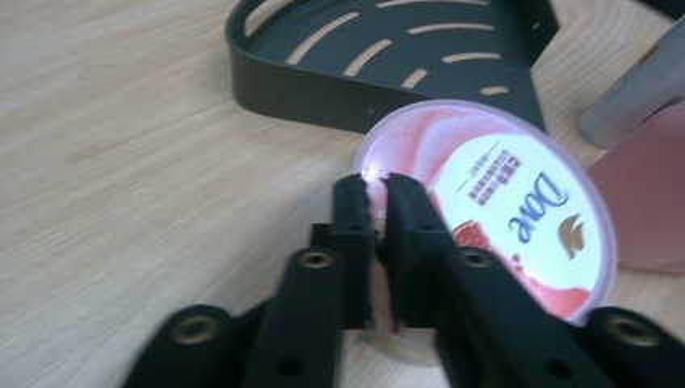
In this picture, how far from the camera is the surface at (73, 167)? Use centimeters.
Around 18.3 cm.
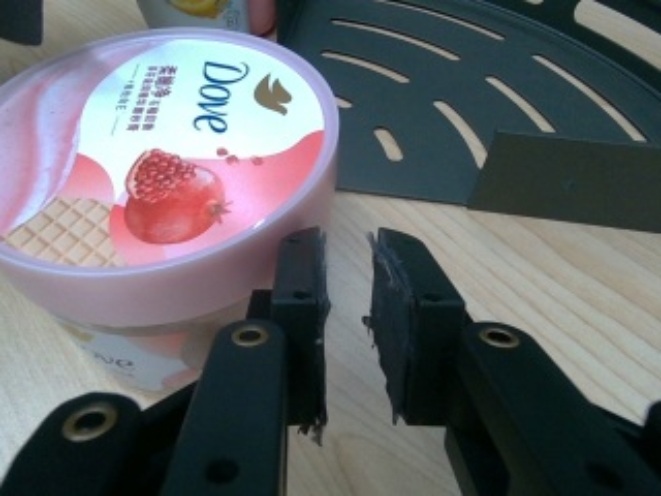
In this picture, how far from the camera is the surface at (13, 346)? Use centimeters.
Around 14.5 cm.
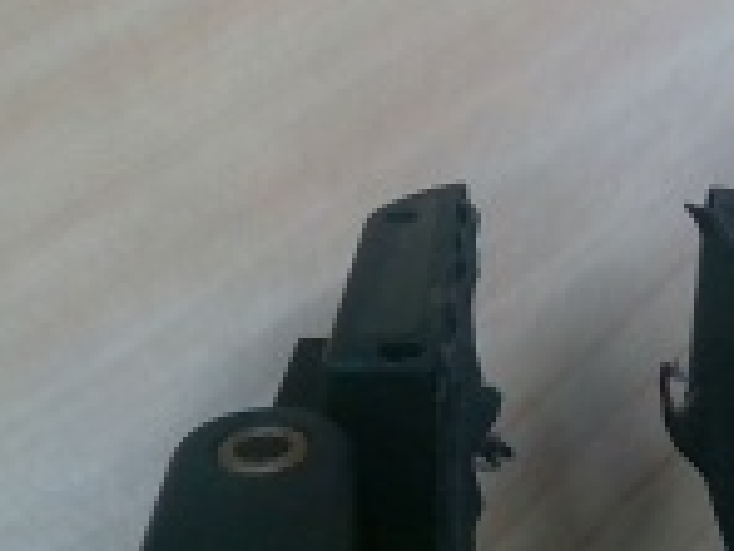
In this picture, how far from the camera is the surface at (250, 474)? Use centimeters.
Around 7.2 cm.
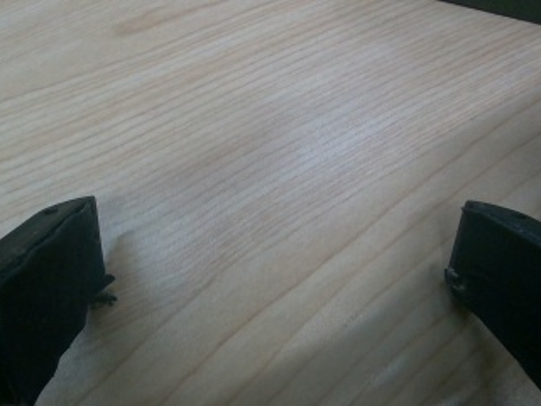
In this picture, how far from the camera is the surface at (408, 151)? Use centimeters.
Around 11.4 cm.
